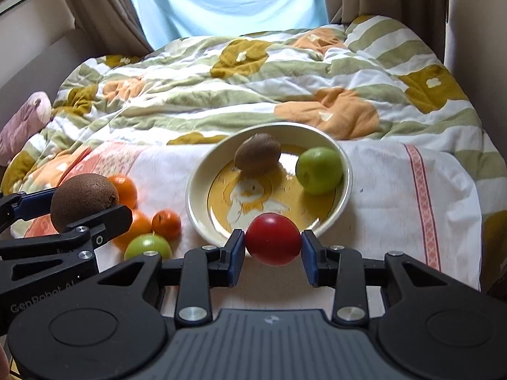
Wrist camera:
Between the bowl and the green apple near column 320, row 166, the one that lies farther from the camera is the bowl.
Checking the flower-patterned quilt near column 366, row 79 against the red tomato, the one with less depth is the red tomato.
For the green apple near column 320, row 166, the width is 5.4cm.
